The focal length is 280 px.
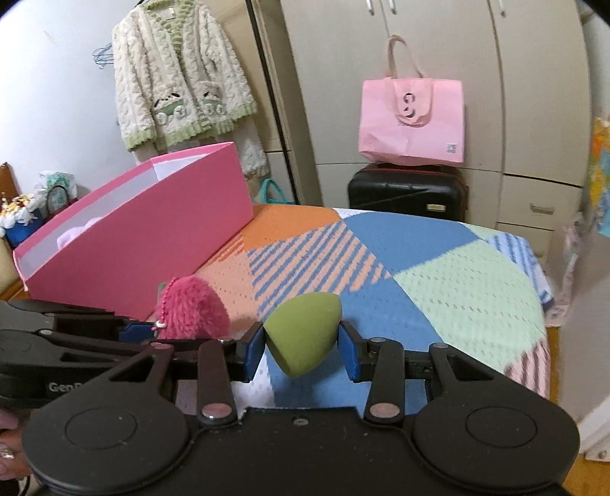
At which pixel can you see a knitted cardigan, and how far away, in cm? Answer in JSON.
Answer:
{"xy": [179, 73], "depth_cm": 81.6}

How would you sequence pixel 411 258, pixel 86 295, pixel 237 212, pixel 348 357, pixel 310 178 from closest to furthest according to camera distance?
pixel 348 357, pixel 86 295, pixel 411 258, pixel 237 212, pixel 310 178

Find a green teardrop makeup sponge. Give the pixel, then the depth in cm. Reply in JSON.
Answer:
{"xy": [305, 332], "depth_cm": 13.5}

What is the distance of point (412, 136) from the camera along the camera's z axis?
71.2 cm

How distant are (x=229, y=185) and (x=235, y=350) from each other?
0.889 feet

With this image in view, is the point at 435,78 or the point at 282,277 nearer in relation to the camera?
the point at 282,277

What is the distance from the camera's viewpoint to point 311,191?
1.273 metres

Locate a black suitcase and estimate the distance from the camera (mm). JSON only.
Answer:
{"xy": [407, 193], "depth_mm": 741}

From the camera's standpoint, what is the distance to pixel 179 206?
275 mm

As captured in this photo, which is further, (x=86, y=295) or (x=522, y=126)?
(x=522, y=126)

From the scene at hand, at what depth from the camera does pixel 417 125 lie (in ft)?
2.284

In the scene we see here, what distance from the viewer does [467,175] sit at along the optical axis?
0.815 meters

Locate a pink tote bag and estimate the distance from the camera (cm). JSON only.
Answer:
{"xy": [411, 118], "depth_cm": 69.9}

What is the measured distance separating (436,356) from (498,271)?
19.1 centimetres

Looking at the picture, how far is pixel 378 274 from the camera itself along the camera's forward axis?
24.5cm

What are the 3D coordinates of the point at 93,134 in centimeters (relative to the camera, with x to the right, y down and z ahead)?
(-110.4, -69.6, 110.2)

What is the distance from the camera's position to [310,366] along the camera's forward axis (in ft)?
0.440

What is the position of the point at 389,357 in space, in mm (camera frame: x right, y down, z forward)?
(29, 31, 87)

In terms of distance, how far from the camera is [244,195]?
0.366 metres

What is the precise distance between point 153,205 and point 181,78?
92.0cm

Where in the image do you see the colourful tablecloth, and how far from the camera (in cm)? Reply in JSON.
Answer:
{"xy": [438, 275], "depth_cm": 22.9}

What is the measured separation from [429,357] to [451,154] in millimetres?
766
